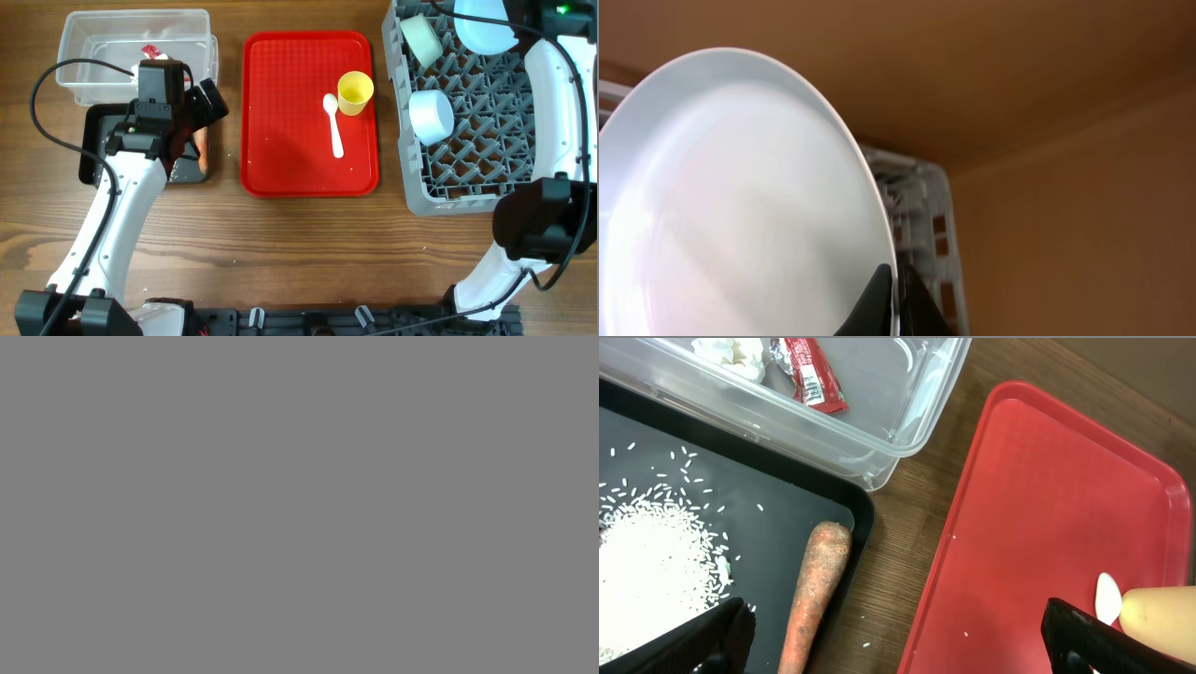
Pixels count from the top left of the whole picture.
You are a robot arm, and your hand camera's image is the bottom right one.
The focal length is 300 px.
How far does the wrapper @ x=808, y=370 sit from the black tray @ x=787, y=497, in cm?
Around 11.4 cm.
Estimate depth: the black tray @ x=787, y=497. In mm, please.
That's 261 mm.
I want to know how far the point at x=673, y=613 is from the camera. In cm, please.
I'd say 22.2 cm.
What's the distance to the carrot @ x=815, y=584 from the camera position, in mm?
Its depth is about 226 mm.
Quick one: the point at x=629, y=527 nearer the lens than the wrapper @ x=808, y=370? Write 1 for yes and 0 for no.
1
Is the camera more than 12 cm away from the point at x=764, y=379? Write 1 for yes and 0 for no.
1
